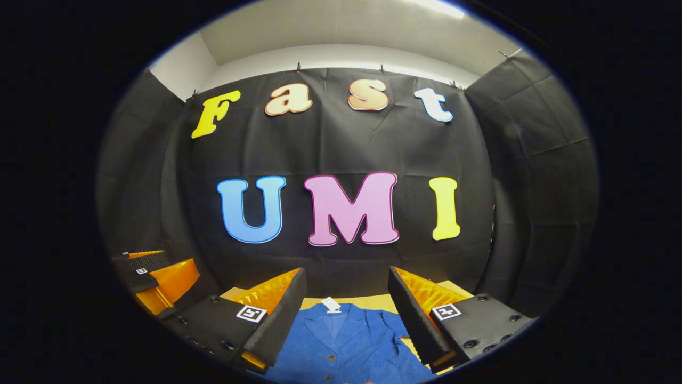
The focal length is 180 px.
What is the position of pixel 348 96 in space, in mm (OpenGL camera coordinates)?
(22, 472, -606)

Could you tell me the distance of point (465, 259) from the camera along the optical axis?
654 mm

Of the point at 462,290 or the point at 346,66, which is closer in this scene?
the point at 462,290

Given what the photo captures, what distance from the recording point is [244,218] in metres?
0.624

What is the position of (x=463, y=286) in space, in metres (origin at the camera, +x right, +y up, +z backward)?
(0.689, -0.583, -0.666)

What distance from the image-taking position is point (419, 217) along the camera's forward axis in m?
0.636

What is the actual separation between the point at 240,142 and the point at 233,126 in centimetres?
10.9

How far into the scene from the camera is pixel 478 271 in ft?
2.172

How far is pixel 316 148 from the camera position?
1.986 ft

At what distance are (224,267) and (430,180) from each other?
1.062 m

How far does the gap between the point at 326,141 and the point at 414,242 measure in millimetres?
576

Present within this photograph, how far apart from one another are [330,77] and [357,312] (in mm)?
1127

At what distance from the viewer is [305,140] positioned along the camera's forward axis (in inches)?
23.76

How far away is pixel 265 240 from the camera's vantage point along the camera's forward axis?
0.634 m

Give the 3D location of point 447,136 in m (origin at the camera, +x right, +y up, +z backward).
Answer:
(0.471, 0.306, -0.621)

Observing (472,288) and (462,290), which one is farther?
(472,288)

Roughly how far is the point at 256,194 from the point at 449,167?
0.814 meters

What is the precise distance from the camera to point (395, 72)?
24.55 inches

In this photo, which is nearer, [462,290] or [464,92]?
[462,290]

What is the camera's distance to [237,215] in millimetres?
622

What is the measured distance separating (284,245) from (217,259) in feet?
1.320
